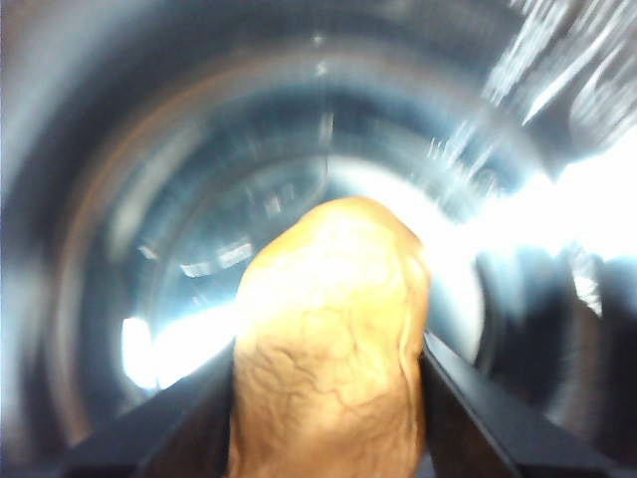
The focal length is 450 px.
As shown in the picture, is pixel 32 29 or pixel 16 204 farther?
pixel 16 204

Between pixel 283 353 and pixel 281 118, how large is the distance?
0.102m

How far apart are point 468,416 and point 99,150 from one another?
145 millimetres

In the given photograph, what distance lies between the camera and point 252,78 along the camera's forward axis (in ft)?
0.525

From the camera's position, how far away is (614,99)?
116 millimetres

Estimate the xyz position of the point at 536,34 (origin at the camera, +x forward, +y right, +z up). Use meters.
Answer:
(0.120, 0.056, 0.054)

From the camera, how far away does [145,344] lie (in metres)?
0.175

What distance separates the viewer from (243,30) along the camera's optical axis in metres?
0.146

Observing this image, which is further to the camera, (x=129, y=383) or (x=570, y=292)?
(x=129, y=383)

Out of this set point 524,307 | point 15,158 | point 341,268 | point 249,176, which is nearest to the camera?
point 341,268

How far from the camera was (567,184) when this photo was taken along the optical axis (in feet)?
0.454

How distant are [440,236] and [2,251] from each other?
149 mm

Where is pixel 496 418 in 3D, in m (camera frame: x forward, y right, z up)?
(0.080, 0.030, -0.032)

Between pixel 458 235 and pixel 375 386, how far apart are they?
3.60 inches

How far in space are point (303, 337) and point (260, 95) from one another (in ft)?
0.332

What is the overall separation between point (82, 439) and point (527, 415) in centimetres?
14.8

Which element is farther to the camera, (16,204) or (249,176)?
(249,176)

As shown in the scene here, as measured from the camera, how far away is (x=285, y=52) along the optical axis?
15.3 centimetres

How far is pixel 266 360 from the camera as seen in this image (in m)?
0.098

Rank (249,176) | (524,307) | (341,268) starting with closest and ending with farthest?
1. (341,268)
2. (524,307)
3. (249,176)

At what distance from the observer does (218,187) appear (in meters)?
0.181

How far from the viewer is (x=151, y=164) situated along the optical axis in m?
0.169

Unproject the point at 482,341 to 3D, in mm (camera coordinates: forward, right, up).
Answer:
(167, 57, -38)
